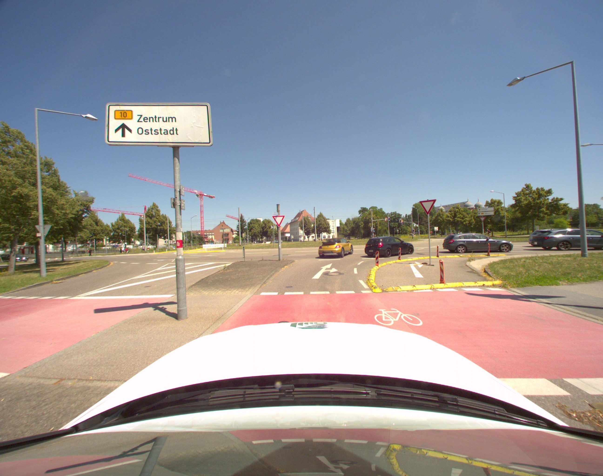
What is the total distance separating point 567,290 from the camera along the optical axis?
564 centimetres

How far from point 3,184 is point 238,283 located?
59.6 feet

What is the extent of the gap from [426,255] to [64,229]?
3407 cm

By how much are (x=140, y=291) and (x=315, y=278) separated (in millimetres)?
5944

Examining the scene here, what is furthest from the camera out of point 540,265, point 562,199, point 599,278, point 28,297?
point 562,199

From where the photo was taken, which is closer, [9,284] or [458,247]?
[9,284]

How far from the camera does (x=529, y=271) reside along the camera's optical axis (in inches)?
310

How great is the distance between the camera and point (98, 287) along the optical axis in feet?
29.9

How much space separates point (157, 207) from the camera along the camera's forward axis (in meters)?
71.8

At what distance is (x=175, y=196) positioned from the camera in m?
4.39

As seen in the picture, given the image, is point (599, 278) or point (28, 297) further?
point (28, 297)

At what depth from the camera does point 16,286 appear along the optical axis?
9938mm

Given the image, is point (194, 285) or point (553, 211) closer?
point (194, 285)

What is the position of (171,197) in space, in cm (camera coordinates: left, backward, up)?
(262, -439, 75)

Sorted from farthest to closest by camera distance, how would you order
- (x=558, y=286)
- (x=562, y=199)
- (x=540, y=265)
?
(x=562, y=199)
(x=540, y=265)
(x=558, y=286)

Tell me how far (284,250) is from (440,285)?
834 inches

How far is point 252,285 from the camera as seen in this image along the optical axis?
7079 millimetres

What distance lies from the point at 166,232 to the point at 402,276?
77403 mm

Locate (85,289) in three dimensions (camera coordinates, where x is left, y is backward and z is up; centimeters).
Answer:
(878, -898, -206)

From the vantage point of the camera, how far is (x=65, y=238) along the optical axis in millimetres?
25123

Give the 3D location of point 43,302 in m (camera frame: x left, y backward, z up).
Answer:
(7.85, -6.76, -1.96)

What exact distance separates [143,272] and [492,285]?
1648 cm

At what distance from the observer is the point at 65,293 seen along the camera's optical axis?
8.34 m
